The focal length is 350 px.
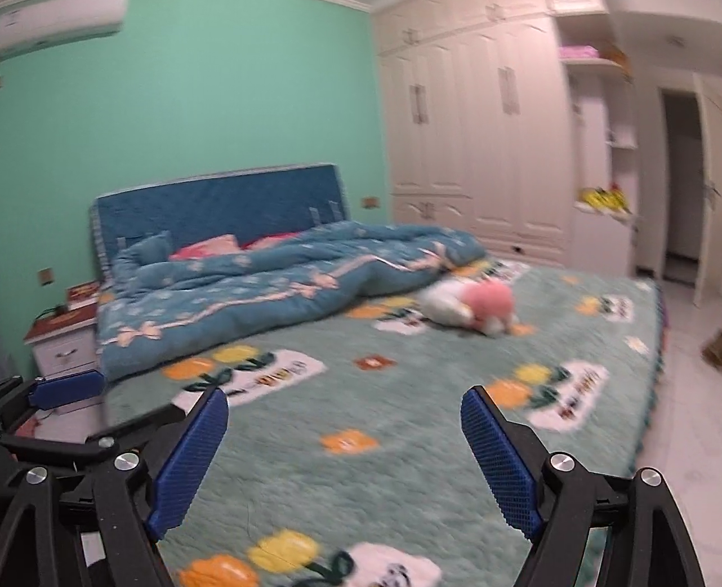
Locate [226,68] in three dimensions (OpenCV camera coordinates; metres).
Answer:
(-0.885, -1.535, 1.867)

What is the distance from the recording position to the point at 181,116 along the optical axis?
1.768m

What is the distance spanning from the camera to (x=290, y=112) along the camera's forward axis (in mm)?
2270

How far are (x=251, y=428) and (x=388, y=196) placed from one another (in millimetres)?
2753

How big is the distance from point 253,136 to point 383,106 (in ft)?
4.246

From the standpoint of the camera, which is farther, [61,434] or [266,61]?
[266,61]

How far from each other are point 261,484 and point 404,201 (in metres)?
2.817

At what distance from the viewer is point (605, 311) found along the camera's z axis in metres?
0.895

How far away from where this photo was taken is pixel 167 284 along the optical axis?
46.89 inches

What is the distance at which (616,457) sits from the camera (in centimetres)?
37.8

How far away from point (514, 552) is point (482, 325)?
2.038 feet

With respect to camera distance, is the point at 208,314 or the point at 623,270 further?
the point at 623,270

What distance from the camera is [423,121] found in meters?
2.552

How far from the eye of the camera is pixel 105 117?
1.442 meters

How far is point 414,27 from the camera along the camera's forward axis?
2.257 meters

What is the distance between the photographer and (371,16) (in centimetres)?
249.6

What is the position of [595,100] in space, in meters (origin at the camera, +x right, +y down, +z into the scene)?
(1.633, -1.321, 1.707)

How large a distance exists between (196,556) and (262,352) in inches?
22.78

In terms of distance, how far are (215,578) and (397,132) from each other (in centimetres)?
307.8

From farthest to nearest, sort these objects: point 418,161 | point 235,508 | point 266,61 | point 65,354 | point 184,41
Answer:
point 418,161
point 266,61
point 184,41
point 65,354
point 235,508

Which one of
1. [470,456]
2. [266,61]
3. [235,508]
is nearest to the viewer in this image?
[235,508]

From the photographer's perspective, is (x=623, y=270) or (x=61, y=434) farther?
(x=623, y=270)

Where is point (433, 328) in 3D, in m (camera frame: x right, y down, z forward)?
(0.200, 0.094, 0.936)
